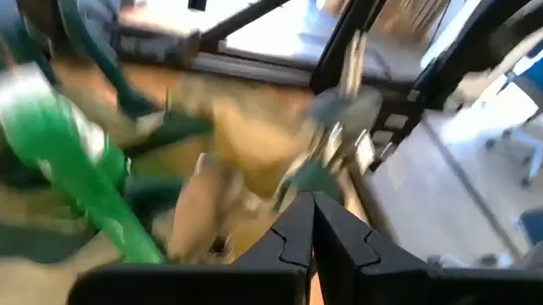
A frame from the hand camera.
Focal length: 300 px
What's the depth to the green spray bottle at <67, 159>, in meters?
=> Estimated at 0.09 m.
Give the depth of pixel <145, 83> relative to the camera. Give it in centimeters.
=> Roughly 37 cm from the viewpoint.
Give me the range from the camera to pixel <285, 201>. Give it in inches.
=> It's about 6 in away.
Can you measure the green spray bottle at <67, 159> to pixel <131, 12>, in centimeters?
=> My estimate is 45 cm.
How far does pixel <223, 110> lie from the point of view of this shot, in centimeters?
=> Somewhere near 21 cm.
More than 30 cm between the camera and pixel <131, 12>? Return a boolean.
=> True
